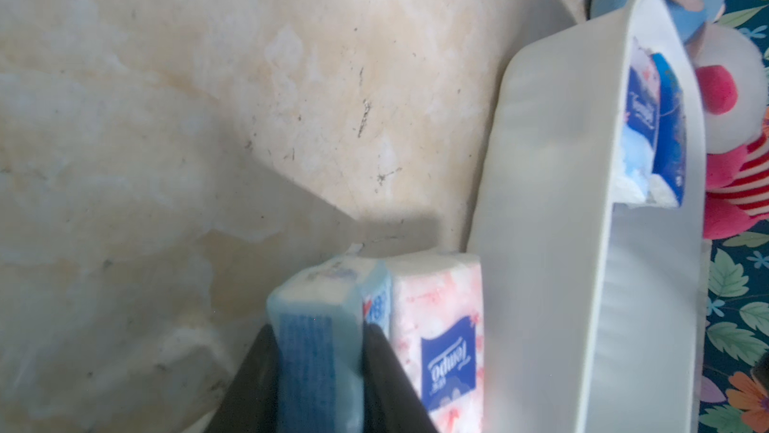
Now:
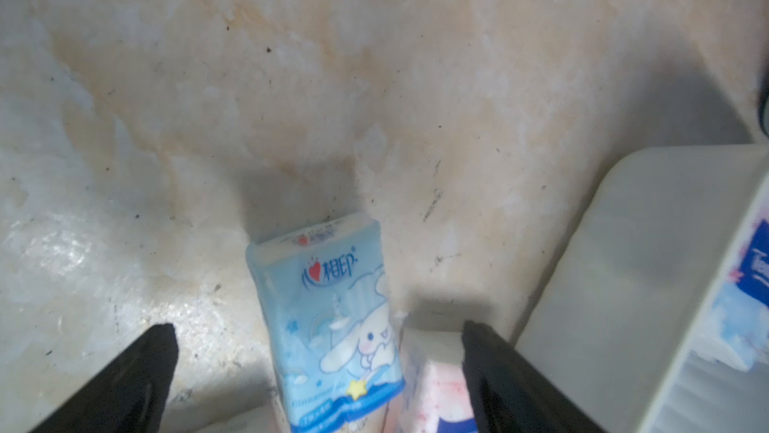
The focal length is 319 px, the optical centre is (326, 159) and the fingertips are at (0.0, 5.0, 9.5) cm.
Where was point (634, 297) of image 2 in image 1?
[559, 160]
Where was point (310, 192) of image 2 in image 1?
[220, 113]
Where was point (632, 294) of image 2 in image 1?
[556, 161]
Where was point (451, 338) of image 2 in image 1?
[411, 256]
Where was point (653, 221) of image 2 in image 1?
[556, 93]
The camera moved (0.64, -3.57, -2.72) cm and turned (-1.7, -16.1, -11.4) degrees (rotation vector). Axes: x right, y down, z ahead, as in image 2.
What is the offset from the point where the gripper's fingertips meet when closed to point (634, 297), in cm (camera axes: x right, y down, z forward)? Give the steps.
Match in image 1: (559, 160)
Lens distortion: small
With the camera's turn undone = (559, 160) rotated by (1.7, 16.1, 11.4) degrees = (730, 221)
Shift in x = 730 − 634 = 96 px
Pixels from centre = 730 − 326 = 404 px
Depth = (focal length × move right − pixels from centre × move ahead) / shift = (319 × 0.64 − 404 × (-2.72)) / 96 = (204.16 − (-1098.88)) / 96 = 1303.04 / 96 = 13.6 cm
Right of the camera ≈ 13.2 cm
Down from the camera ≈ 5.5 cm
Offset = (right, down, depth) − fingertips = (13.2, 5.5, 13.6) − (0.0, 5.0, 9.5) = (13.2, 0.5, 4.1) cm
Between the fingers? no
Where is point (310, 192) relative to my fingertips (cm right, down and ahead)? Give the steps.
Match in image 1: (220, 113)
Lens distortion: small
With the camera's turn undone = (220, 113) rotated by (1.7, 16.1, 11.4) degrees = (324, 95)
Shift in y = 95 − 192 = -97 px
Pixels from centre = 95 − 159 = -64 px
Depth = (focal length × move down − pixels from centre × move ahead) / shift = (319 × (-3.57) − (-64) × (-2.72)) / (-97) = (-1138.83 − 174.08) / (-97) = -1312.91 / (-97) = 13.5 cm
Right of the camera = (x − centre x) × depth / focal length = (310 − 326) × 13.5 / 319 = -0.7 cm
Down from the camera = (y − centre y) × depth / focal length = (192 − 159) × 13.5 / 319 = 1.4 cm
Offset = (right, down, depth) − fingertips = (-0.7, 1.4, 13.5) − (0.0, 5.0, 9.5) = (-0.7, -3.6, 4.0) cm
Between the fingers? no
